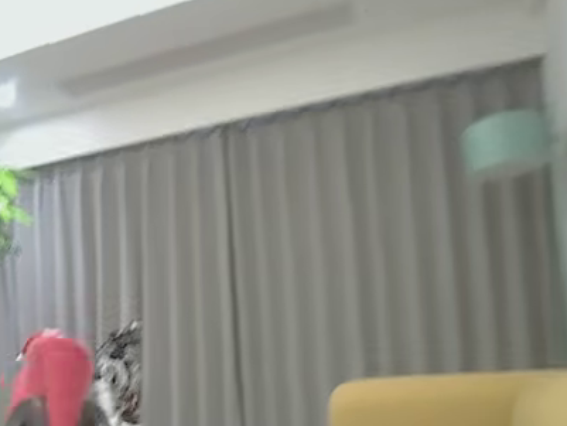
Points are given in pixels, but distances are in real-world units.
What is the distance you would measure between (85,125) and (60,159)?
243 millimetres

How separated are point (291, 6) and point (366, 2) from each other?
1.115 feet

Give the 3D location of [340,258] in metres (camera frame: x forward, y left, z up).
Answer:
(3.768, -0.270, -0.233)

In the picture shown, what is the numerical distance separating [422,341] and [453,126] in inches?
40.54

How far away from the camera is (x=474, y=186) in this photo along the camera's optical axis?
375.5 cm

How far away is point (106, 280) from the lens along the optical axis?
395.2cm

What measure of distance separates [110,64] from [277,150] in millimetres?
980

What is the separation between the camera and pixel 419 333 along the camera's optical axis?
11.887 ft

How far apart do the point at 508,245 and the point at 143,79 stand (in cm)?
198.2

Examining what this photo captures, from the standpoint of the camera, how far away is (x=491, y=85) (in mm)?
3866

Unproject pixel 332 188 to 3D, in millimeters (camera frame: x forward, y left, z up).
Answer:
(3867, -229, 108)

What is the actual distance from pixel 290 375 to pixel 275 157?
44.97 inches

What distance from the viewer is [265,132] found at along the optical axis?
4.004m

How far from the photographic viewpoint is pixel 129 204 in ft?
13.230

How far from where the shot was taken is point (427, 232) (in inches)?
146.90

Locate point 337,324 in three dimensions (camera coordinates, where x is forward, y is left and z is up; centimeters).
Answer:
(369.2, -26.6, -55.6)

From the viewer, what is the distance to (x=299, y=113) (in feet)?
13.089

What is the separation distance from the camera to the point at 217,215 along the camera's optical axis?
3933 mm
